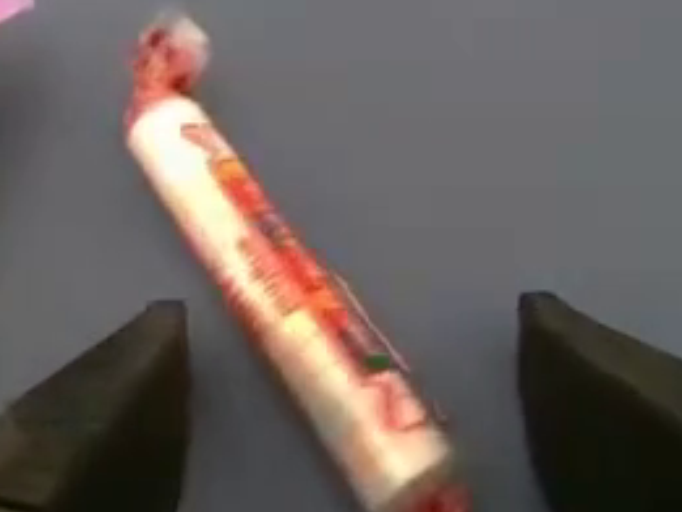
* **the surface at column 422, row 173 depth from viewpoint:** 12 cm
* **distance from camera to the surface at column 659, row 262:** 12 cm
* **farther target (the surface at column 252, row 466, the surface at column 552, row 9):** the surface at column 552, row 9
